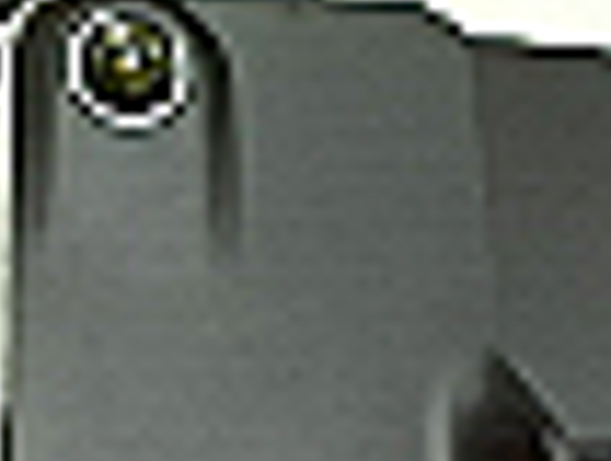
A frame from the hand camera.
What's the range from the camera to point (374, 190)?
=> 19.8 in
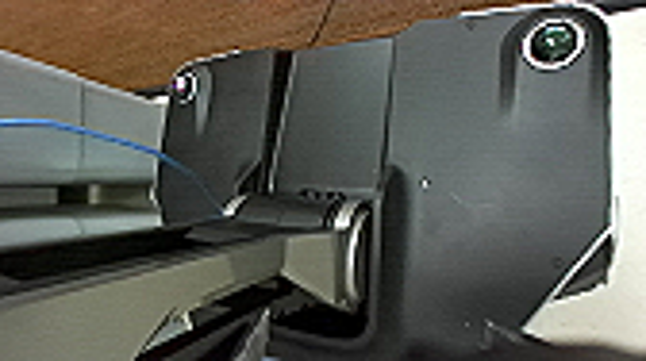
What's the range from the camera to point (517, 320)?
=> 13.9 in
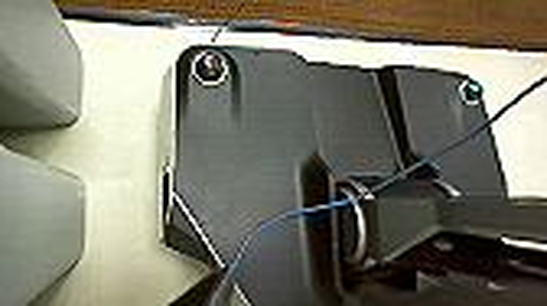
What's the range from the camera to point (258, 167)?
=> 18.0 in
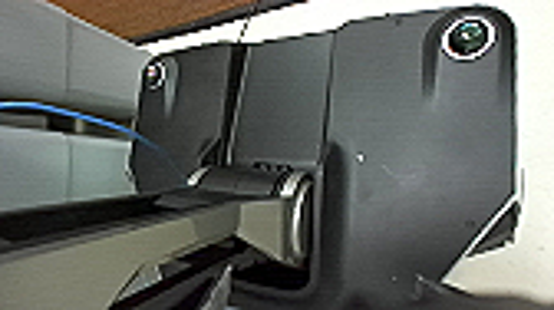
What's the range from the camera to point (370, 189)?
=> 15.5 in
